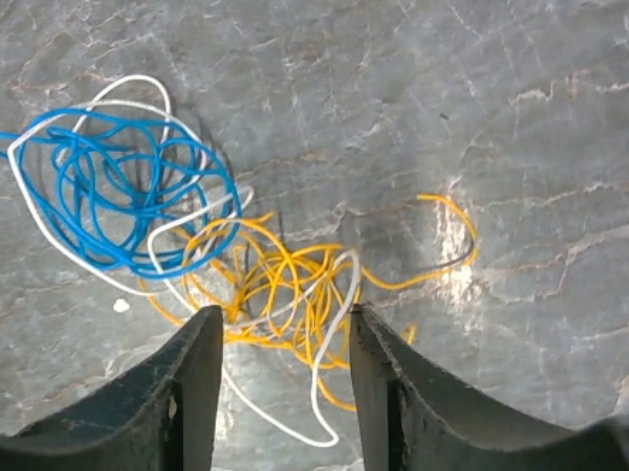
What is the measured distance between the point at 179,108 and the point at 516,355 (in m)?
0.175

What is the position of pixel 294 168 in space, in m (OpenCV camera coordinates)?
(-0.008, -0.028, 0.233)

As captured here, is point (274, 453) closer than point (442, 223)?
No

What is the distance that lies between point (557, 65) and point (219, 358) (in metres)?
0.169

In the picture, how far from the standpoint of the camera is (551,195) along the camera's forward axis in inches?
8.73

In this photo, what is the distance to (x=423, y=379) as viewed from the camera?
96 mm

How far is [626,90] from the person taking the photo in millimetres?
214

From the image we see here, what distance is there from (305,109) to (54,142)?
0.104m

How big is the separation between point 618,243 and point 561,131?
4.9 cm

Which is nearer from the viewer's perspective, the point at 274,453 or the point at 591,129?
the point at 591,129

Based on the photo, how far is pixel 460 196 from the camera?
0.742 ft

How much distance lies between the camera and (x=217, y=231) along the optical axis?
238mm

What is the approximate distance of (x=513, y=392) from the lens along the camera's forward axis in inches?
9.17

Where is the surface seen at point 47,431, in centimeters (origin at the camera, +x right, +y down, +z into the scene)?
(-3.5, 2.6, 7.0)

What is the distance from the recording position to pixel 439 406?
83mm

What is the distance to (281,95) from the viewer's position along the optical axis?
0.756 ft

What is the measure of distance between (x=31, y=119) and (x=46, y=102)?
0.010m

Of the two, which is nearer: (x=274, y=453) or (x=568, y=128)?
(x=568, y=128)

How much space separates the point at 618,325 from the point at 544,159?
0.240ft

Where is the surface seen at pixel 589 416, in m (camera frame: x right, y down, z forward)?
(0.114, 0.075, 0.230)

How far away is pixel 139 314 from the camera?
251 millimetres
